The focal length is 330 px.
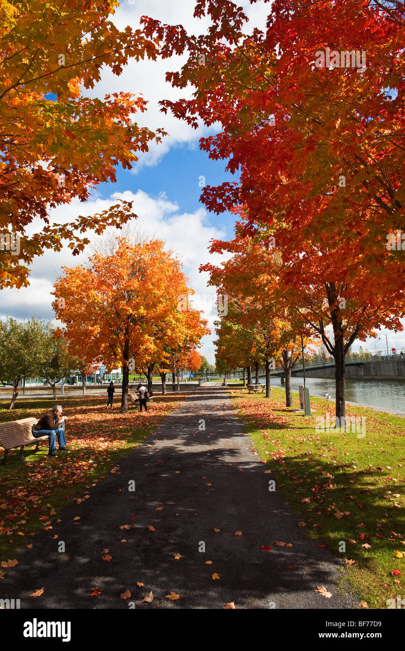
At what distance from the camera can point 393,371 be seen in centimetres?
6253

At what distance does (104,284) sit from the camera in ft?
60.6

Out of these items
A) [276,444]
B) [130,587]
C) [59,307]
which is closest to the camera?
[130,587]

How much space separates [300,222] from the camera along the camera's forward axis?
27.1ft

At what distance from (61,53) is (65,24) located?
34cm

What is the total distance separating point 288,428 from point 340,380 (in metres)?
2.69

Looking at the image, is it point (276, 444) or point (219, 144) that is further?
point (276, 444)

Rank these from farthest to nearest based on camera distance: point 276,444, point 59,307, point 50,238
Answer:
point 59,307
point 276,444
point 50,238

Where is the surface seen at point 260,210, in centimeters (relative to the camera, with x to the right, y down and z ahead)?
(132, -260, 755)

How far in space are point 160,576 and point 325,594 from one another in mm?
1837

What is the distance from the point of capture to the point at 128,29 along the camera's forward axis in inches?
219

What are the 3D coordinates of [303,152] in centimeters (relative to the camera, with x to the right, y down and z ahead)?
(159, -273, 525)

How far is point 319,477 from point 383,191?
589 cm

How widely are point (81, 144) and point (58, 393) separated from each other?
54.6m

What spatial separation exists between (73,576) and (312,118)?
737cm

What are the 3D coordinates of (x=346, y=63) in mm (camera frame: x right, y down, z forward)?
(2215, -4010, 5102)

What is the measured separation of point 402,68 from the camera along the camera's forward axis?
16.8 ft

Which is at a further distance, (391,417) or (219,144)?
(391,417)

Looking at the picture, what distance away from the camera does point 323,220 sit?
520 cm

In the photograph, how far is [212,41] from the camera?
5.99 metres

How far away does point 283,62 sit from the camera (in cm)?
523

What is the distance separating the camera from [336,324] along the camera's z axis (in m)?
12.0
